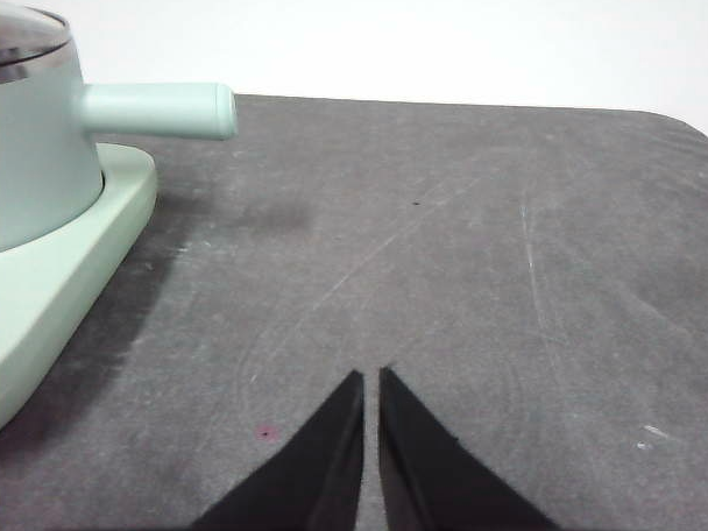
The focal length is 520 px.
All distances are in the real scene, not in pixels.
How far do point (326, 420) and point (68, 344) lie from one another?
0.832ft

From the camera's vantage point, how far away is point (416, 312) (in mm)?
334

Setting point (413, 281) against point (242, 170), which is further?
point (242, 170)

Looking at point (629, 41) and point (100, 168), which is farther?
point (629, 41)

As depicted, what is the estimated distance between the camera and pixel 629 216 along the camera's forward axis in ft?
1.50

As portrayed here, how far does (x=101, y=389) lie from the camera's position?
0.27 m

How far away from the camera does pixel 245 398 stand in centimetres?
27.0

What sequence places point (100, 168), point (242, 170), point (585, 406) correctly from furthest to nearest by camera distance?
point (242, 170)
point (100, 168)
point (585, 406)

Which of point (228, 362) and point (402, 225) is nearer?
point (228, 362)

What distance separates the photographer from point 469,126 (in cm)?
63.4

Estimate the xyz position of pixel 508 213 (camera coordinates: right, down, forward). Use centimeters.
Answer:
(13.3, -4.5, 45.0)

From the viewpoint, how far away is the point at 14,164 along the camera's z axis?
26.0 cm

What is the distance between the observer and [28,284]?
251mm

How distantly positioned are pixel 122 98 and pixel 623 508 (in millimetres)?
320

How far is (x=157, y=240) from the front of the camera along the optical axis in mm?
390

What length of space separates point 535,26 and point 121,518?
0.67 m

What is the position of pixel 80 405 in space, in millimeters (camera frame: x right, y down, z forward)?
(-133, 69, 263)

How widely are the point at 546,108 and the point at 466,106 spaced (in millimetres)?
111

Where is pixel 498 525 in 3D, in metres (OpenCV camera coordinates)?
(0.018, 0.033, 0.066)

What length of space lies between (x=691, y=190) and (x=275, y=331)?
44.0 centimetres

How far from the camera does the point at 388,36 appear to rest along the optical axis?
0.66 meters

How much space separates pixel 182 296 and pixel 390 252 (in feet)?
0.49

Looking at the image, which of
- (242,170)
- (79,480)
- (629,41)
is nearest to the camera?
(79,480)
